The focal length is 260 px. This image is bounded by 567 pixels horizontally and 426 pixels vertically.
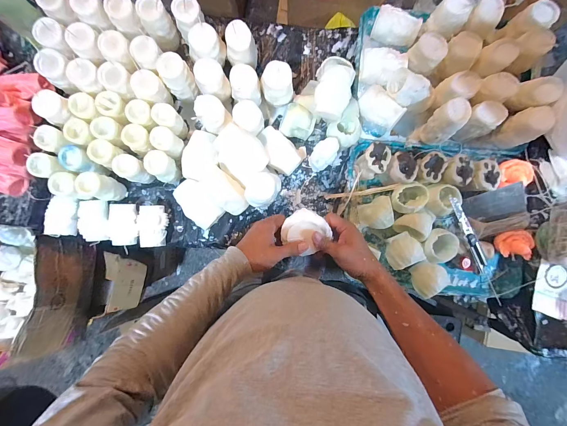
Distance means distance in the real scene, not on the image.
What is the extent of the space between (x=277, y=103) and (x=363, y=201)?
0.32 m

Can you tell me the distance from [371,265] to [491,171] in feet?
1.29

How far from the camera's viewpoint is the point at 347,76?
564mm

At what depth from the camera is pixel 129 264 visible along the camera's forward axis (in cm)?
88.1

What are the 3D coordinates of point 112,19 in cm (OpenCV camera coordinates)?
(-38.1, -43.1, 57.5)

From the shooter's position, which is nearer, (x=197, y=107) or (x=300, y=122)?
(x=197, y=107)

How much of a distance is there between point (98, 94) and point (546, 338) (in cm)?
113.8

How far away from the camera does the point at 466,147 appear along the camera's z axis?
2.127 feet

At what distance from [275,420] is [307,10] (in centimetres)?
132.8

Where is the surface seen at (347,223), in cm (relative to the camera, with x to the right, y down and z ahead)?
(11.3, 1.9, 45.9)

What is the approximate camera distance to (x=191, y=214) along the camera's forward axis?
2.006 feet

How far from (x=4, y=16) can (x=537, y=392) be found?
7.827ft

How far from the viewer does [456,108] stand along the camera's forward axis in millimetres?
565

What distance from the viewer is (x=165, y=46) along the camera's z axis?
616 millimetres

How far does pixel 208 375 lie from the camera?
0.25 m

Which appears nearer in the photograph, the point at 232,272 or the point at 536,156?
the point at 232,272

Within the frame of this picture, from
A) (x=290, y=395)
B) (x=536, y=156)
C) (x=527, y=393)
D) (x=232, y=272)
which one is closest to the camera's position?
(x=290, y=395)

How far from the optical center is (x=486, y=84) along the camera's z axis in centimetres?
57.2

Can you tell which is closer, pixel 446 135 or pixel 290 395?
pixel 290 395

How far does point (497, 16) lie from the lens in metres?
0.57

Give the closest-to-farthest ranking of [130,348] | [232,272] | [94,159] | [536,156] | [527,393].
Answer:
[130,348] < [232,272] < [94,159] < [536,156] < [527,393]

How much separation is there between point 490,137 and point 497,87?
118 millimetres

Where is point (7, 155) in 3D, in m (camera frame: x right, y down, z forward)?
(-0.615, -0.127, 0.574)
